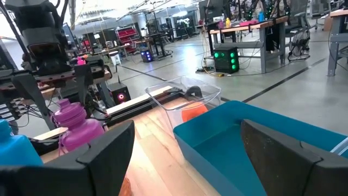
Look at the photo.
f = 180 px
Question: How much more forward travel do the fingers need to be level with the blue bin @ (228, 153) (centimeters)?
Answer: Approximately 21.0 centimeters

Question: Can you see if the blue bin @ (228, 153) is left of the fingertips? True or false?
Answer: False

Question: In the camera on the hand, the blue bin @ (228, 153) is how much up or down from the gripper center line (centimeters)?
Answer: Down 18.7 centimeters

